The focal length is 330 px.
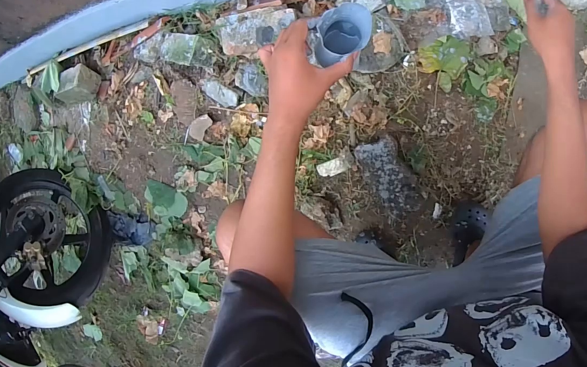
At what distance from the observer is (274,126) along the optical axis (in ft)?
1.374

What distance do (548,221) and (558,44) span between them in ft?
0.794

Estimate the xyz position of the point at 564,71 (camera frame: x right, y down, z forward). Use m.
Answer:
(0.338, -0.134, 0.296)

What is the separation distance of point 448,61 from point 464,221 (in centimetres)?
42.8

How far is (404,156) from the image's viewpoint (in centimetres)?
81.9

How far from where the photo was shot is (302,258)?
1.620ft

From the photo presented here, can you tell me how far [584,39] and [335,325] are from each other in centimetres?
104.4

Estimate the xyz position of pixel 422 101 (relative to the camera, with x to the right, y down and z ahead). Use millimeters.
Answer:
(325, -206, 775)

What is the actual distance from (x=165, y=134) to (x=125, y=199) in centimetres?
28.1

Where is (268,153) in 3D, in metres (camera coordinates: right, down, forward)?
(-0.032, -0.037, 0.423)

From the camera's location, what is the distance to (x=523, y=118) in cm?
72.3

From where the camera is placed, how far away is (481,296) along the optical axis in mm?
450

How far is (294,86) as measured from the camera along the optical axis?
0.396 metres

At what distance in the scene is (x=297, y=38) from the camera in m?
0.389

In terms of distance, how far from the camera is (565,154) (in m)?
0.312

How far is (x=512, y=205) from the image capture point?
49.7cm
